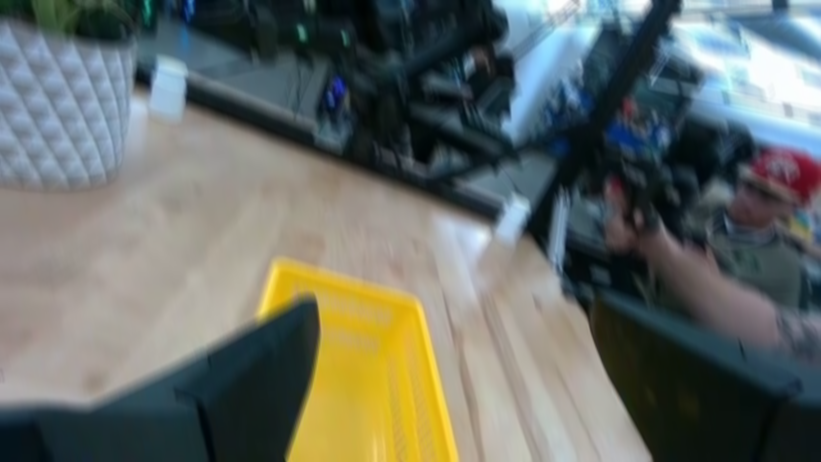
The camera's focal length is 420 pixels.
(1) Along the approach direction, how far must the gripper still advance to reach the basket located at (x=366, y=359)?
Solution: about 17.3 cm
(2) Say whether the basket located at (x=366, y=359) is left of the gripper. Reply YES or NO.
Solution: YES
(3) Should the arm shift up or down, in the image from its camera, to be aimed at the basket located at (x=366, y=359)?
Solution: down
